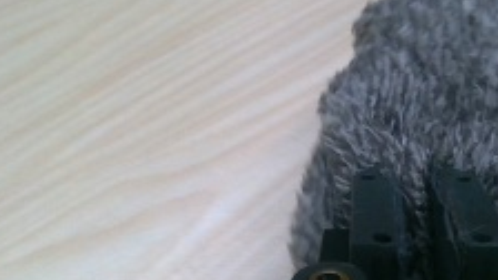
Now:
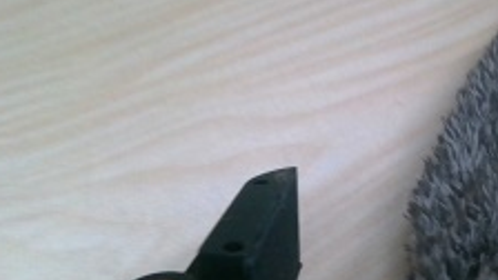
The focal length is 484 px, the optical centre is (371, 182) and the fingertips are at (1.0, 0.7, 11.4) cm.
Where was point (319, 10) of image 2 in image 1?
[213, 65]
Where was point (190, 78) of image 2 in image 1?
[95, 152]
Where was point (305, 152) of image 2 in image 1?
[201, 199]
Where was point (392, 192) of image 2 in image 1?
[283, 221]
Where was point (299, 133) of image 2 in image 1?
[195, 183]
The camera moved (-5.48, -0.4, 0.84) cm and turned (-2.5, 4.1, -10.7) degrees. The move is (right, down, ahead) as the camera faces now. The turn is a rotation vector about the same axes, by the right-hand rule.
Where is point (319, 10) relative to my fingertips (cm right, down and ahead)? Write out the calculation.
Match in image 1: (213, 65)
Lens distortion: small
Corrected for the turn = (213, 65) rotated by (2.5, -4.1, 10.7) degrees = (199, 7)
Shift in x = 199 - 319 = -120 px
Pixels from centre = 199 - 371 = -172 px
Depth = (focal length * move right - pixels from centre * move ahead) / shift = (484 * (-5.48) - (-172) * 0.84) / (-120) = (-2652.32 - (-144.48)) / (-120) = -2507.84 / (-120) = 20.9 cm
Right of the camera = (x - centre x) * depth / focal length = (319 - 371) * 20.9 / 484 = -2.2 cm
Down from the camera = (y - centre y) * depth / focal length = (10 - 182) * 20.9 / 484 = -7.4 cm
From the fingertips = (right, down, depth) - fingertips = (-2.2, -7.4, 20.9) - (1.0, 0.7, 11.4) = (-3.2, -8.1, 9.5) cm
Between the fingers? no
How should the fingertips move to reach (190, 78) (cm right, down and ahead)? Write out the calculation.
Match in image 1: (95, 152)
Lens distortion: small
Corrected for the turn = (95, 152) rotated by (2.5, -4.1, 10.7) degrees = (58, 72)
Shift in x = 58 - 190 = -132 px
Pixels from centre = 58 - 371 = -313 px
Depth = (focal length * move right - pixels from centre * move ahead) / shift = (484 * (-5.48) - (-313) * 0.84) / (-132) = (-2652.32 - (-262.92)) / (-132) = -2389.4 / (-132) = 18.1 cm
Right of the camera = (x - centre x) * depth / focal length = (190 - 371) * 18.1 / 484 = -6.8 cm
Down from the camera = (y - centre y) * depth / focal length = (78 - 182) * 18.1 / 484 = -3.9 cm
From the fingertips = (right, down, depth) - fingertips = (-6.8, -3.9, 18.1) - (1.0, 0.7, 11.4) = (-7.8, -4.6, 6.7) cm
Between the fingers? no
